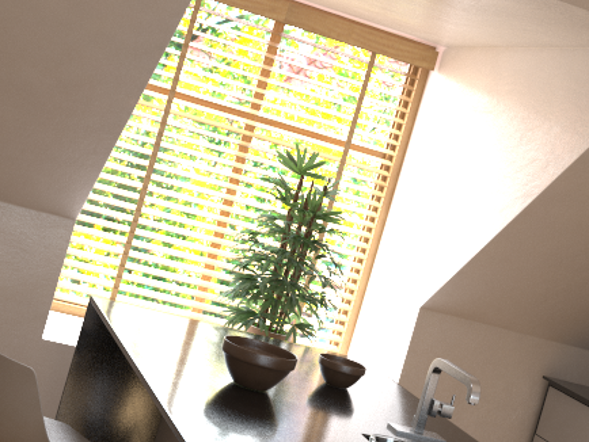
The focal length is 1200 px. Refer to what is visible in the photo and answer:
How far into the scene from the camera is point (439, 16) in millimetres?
4492

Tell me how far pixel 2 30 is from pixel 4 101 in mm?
342

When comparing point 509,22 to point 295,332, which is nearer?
point 509,22

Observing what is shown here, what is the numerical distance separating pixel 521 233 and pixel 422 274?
635 mm

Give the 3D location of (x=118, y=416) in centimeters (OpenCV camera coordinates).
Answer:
(-58, 65, 402)

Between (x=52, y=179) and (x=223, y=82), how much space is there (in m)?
1.11

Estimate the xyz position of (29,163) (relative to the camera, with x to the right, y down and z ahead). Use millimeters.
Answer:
(-930, -203, 4214)

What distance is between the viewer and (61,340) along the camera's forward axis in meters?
4.59

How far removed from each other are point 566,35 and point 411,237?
4.54ft

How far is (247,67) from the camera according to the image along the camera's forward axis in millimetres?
5300

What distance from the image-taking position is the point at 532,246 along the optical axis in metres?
4.56

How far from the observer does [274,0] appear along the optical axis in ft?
16.9

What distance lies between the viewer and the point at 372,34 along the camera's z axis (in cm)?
529

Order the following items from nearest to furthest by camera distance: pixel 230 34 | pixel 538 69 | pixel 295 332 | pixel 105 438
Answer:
pixel 105 438, pixel 538 69, pixel 295 332, pixel 230 34

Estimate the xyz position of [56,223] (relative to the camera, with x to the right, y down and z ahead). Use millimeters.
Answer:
(-885, 6, 4479)

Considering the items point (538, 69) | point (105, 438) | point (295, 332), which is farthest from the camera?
point (295, 332)

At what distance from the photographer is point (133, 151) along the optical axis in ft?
16.6

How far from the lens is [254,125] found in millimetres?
5210

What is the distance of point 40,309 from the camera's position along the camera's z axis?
178 inches

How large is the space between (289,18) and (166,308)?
1.37m

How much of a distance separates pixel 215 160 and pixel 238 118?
210 millimetres

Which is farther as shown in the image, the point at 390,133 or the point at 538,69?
the point at 390,133

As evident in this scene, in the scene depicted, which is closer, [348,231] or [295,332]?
[295,332]
